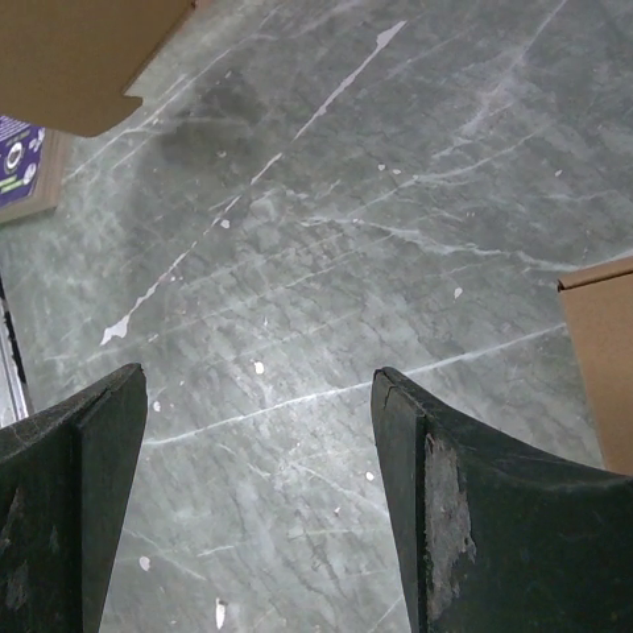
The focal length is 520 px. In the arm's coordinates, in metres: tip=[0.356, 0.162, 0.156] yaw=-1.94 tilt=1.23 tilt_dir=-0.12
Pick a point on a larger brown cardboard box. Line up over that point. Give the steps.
Larger brown cardboard box: pixel (628, 306)
Where the gripper would land: (434, 408)
Offset right in the picture: about 0.089 m
Offset up in the picture: about 0.026 m
Picture right, in the arm's axes = (cos(yaw), sin(yaw)) = (cos(-1.94), sin(-1.94)) = (-0.361, -0.933)
Picture up, in the arm's axes = (-sin(yaw), cos(yaw)) = (0.933, -0.361)
Move = offset right * picture right + offset up * picture up = 0.089 * (-0.361, -0.933) + 0.026 * (0.933, -0.361) = (-0.008, -0.092) m
Goal = tip + move = (0.356, 0.162) + (-0.008, -0.092) = (0.348, 0.070) m
Length of the move = sqrt((-0.008)^2 + (-0.092)^2) = 0.092 m
Already lined up (within 0.02 m)? 0.092 >= 0.02, so no
